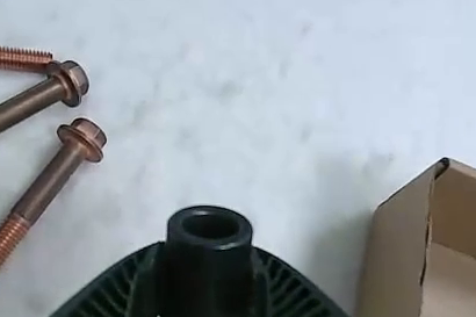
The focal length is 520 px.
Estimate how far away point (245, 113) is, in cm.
26.0
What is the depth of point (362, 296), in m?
0.227
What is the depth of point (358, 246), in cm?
23.9
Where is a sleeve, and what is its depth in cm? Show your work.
Position in the image: (204, 308)
Edge pixels: (159, 292), (252, 292)
Span in pixels = 252 − 159 = 93 px
Physical span ≈ 2.2 cm
Depth = focal length × physical span ÷ span in pixels = 520 × 2.2 ÷ 93 = 12.3 cm
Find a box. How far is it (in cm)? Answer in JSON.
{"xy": [394, 280], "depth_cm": 20.0}
